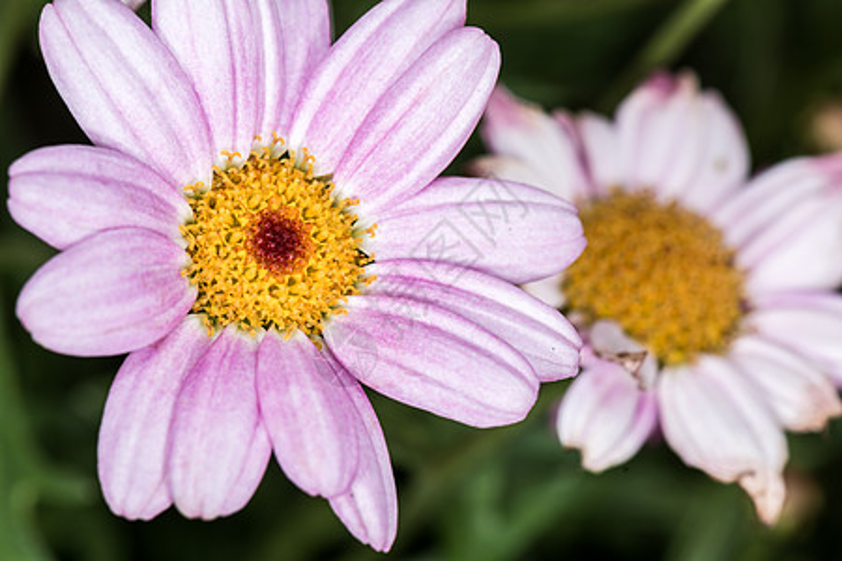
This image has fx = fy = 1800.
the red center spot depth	14 cm
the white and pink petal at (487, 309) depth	14 cm
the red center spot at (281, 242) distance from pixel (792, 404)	5 cm
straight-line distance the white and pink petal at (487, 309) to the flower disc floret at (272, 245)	2 cm
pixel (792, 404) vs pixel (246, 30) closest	Pixel (246, 30)
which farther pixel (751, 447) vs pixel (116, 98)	Pixel (751, 447)
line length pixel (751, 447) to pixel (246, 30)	6 cm
